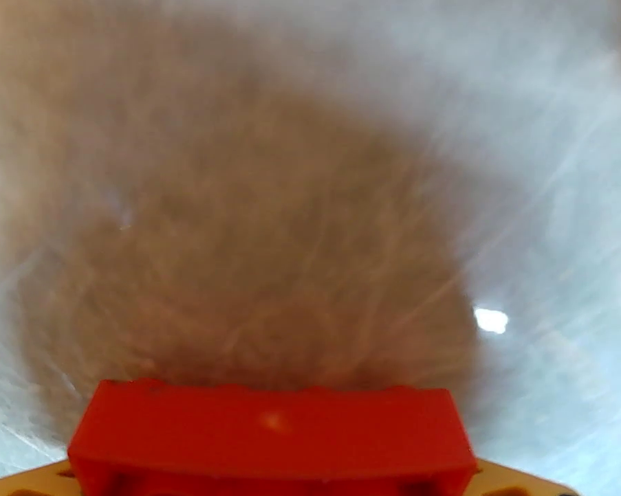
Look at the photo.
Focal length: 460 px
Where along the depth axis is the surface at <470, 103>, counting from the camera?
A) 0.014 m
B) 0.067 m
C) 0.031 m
B
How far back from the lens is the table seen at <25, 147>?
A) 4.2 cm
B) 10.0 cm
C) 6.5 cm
C
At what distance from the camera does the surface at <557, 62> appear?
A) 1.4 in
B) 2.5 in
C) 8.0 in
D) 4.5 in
B
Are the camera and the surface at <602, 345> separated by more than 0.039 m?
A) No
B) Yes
B
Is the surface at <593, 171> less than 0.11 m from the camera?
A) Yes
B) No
A
